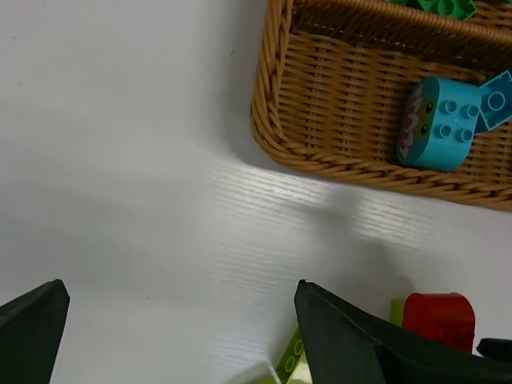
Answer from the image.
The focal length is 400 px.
Is the cyan lego at pixel (437, 131) within a radius of 40cm around the gripper fingertips? Reply YES or NO. -> YES
Hey, is the tray at pixel (343, 54) within 10cm of your fingertips right now? Reply YES or NO. -> NO
